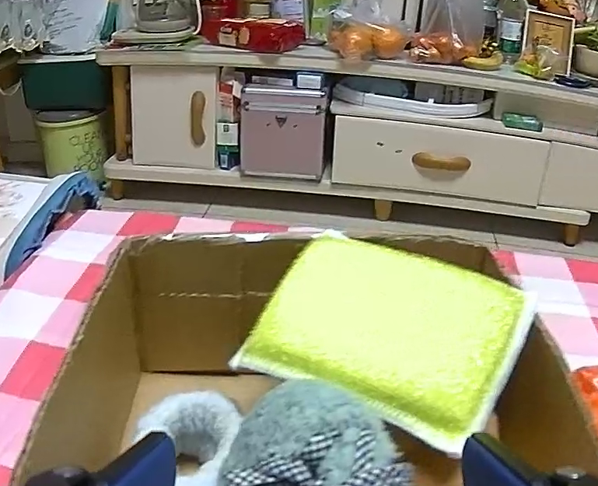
<question>Of the spot at pixel (559, 333) and the spot at pixel (16, 438), is the latter farther from the camera? Format: JSON</question>
<answer>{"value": false}</answer>
<question>How far apart, point to point, are the spot at pixel (16, 438) and the spot at pixel (312, 163)? Report lengths in centimeters. No need to be exact. Format: JSON</question>
<answer>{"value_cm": 119}</answer>
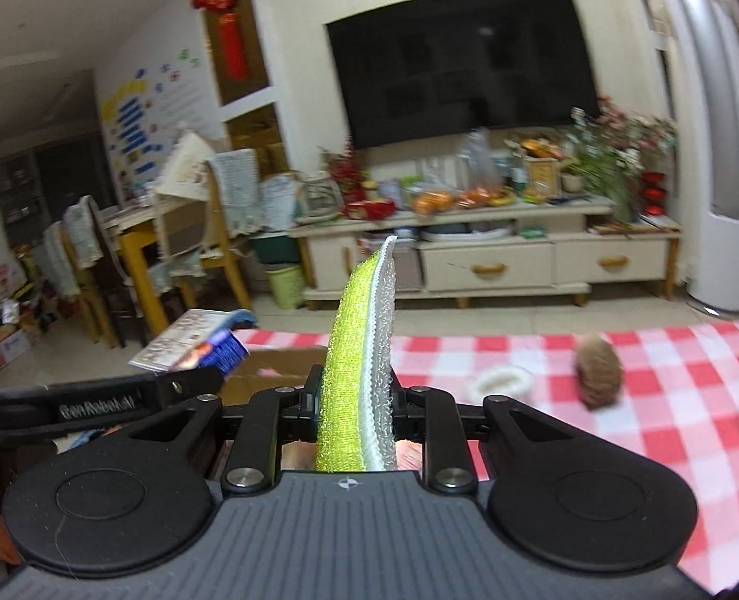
<question>Of the spot at pixel (603, 195) and the spot at pixel (363, 170), is the latter farther from the camera? Format: JSON</question>
<answer>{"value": true}</answer>
<question>How far apart, point to point, are the spot at pixel (133, 107) and the spot at pixel (587, 223)? Report lengths in centimeters. No need to be exact. Format: JSON</question>
<answer>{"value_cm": 312}</answer>
